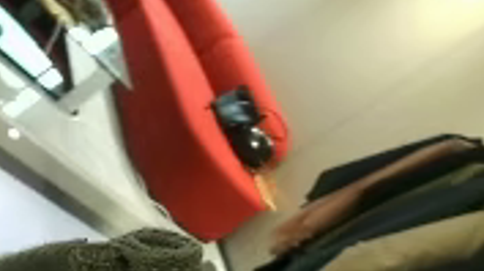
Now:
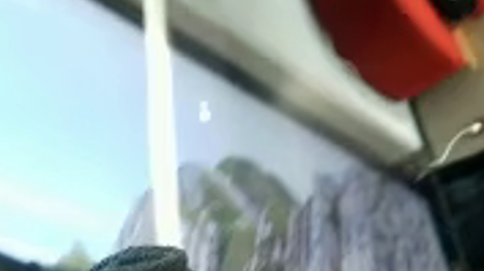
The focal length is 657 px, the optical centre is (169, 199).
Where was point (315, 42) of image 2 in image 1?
[128, 186]
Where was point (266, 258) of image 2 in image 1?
out of view
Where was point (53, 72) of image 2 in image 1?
out of view
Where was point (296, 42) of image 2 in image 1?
[109, 184]
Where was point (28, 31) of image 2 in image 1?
out of view
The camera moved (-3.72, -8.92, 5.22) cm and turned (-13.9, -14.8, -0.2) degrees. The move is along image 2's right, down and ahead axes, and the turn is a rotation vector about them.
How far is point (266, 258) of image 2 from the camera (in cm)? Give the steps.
In image 1: out of view, so can't triangulate
Depth ≈ 68.7 cm
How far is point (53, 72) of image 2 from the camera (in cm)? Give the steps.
In image 1: out of view, so can't triangulate
Depth ≈ 59.4 cm
